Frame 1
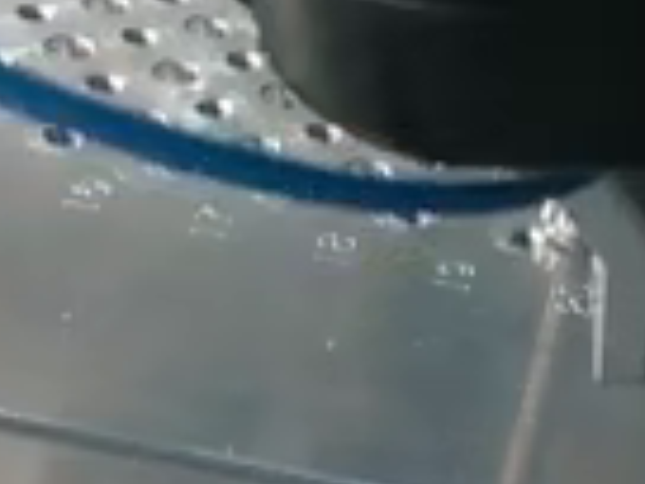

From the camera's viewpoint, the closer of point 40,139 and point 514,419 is point 514,419.
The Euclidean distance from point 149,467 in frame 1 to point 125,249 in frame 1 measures five centimetres.
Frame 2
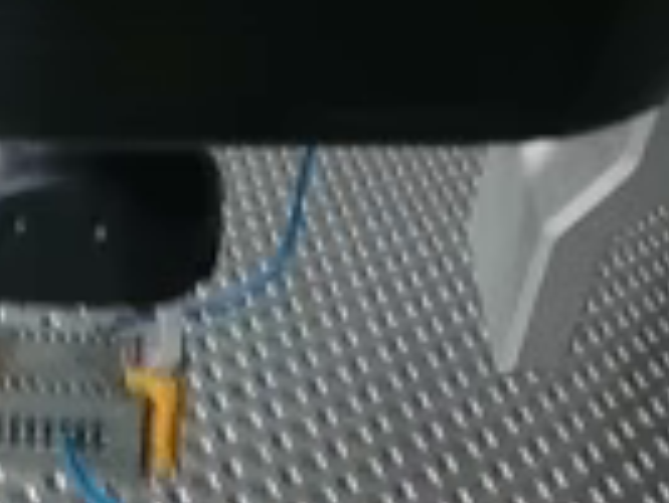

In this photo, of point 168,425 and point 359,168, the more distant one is point 359,168.
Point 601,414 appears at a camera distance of sixty centimetres.
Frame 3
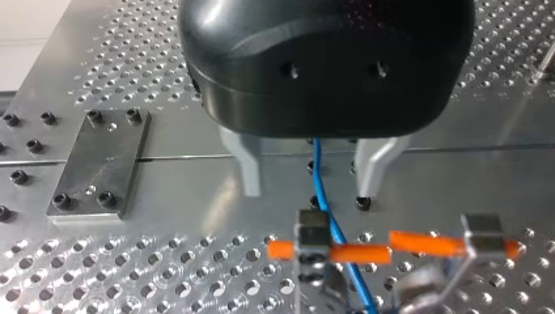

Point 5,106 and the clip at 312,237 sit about forty-three centimetres from each other.
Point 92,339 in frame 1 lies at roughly twenty-one centimetres from the camera.
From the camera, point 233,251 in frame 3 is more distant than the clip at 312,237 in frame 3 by eighteen centimetres.
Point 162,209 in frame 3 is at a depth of twenty-seven centimetres.
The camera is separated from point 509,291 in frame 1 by twenty-three centimetres.
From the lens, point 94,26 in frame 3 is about forty-one centimetres away.
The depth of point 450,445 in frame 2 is fifty-six centimetres.
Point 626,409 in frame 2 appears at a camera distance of sixty-two centimetres.
